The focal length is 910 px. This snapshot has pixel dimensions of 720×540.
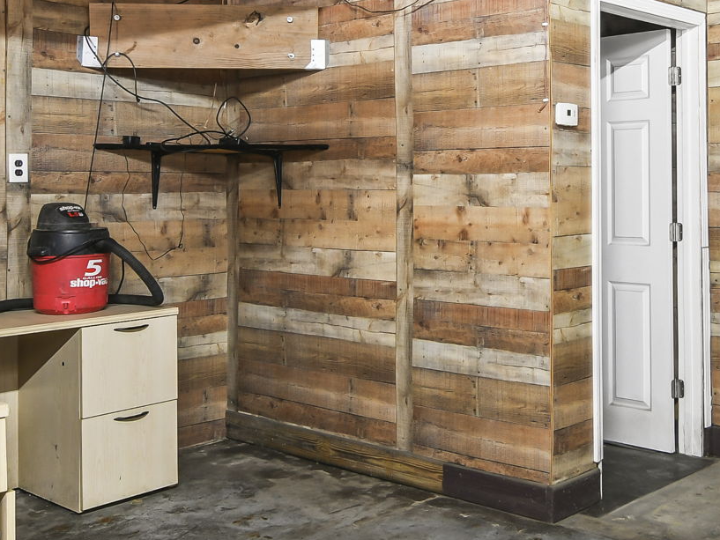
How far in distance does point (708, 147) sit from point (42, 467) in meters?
3.25

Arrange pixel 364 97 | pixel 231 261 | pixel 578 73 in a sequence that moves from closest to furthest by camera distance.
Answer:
pixel 578 73
pixel 364 97
pixel 231 261

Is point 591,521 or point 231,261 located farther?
point 231,261

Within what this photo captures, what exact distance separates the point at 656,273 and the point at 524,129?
127cm

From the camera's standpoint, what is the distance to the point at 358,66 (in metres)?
4.20

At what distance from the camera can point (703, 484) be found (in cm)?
388

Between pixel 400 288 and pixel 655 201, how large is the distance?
1330 millimetres

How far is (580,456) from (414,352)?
2.77 feet

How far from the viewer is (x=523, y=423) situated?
360 centimetres

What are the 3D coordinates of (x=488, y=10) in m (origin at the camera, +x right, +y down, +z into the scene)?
(0.52, -1.06, 3.59)

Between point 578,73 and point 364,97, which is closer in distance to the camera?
point 578,73

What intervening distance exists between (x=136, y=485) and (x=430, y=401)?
1.25 m

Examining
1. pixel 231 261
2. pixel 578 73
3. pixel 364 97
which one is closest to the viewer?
pixel 578 73

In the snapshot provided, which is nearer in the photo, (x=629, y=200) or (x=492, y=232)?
(x=492, y=232)

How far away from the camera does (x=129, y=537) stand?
3752 millimetres

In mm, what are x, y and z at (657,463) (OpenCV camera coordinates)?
(1407, 919, 4223)

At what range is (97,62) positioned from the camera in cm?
455

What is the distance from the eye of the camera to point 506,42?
3529mm

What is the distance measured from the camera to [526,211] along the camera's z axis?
11.5 feet

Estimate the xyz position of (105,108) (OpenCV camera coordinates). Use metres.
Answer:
(-1.18, -0.79, 4.65)

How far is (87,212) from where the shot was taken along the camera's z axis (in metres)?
4.57

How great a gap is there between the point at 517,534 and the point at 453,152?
1518 millimetres

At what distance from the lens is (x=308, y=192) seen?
178 inches
